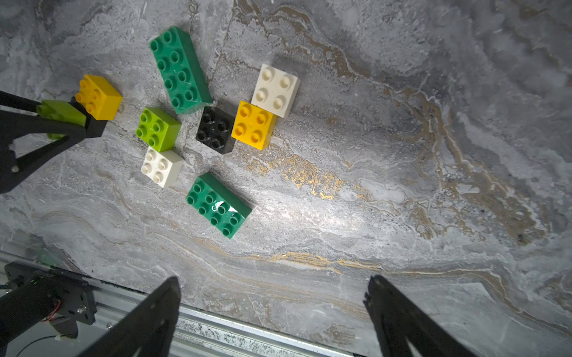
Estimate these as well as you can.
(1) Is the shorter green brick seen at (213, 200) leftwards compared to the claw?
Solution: Yes
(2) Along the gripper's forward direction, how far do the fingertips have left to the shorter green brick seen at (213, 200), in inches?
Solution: 4.2 inches
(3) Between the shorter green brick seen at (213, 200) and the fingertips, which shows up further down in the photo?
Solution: The fingertips
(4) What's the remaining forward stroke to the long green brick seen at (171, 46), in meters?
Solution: 0.147 meters
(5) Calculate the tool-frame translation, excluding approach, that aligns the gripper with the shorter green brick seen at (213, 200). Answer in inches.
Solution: 2.6 inches left, then 0.9 inches down
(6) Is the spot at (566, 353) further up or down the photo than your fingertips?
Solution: Down
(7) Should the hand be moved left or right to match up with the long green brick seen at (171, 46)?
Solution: Left
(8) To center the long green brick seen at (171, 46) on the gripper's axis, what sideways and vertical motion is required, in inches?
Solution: 3.8 inches left, then 4.1 inches up
